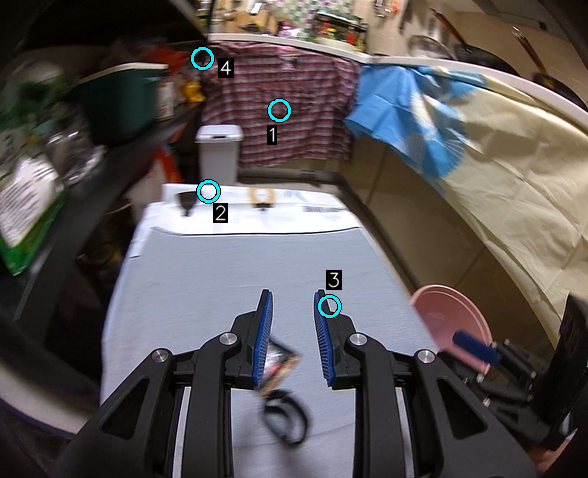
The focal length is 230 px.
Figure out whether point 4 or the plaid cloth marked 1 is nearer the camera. Point 4
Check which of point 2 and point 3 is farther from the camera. Point 2
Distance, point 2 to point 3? About 0.341 m
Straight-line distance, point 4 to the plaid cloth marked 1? About 0.490 m
